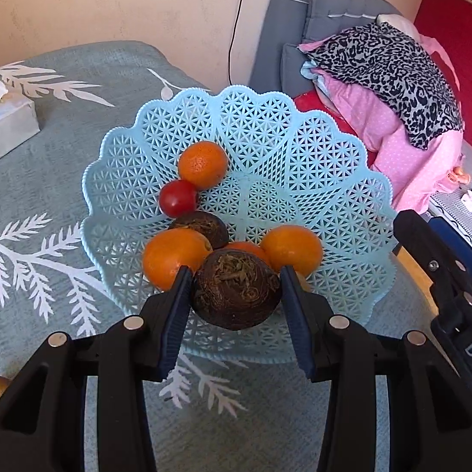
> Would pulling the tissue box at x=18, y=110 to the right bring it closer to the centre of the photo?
yes
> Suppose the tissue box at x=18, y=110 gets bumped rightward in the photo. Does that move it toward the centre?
yes
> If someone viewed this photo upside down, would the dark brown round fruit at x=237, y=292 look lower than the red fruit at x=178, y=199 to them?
no
